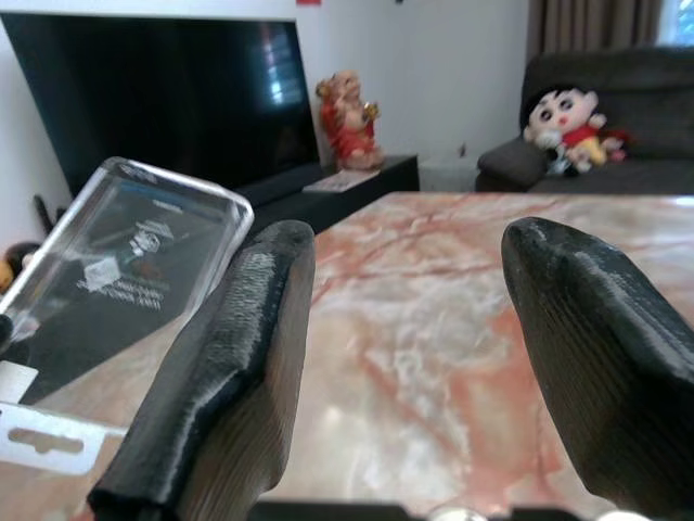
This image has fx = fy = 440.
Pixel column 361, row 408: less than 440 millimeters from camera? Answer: Yes.
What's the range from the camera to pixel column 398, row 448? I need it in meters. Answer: Approx. 0.279 meters.
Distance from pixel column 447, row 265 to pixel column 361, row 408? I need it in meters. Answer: Approx. 0.245 meters.
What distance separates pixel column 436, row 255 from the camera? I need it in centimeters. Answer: Approx. 54.5 centimeters.
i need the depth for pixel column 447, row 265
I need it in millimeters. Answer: Approx. 514 millimeters.
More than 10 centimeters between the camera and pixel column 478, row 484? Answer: Yes.
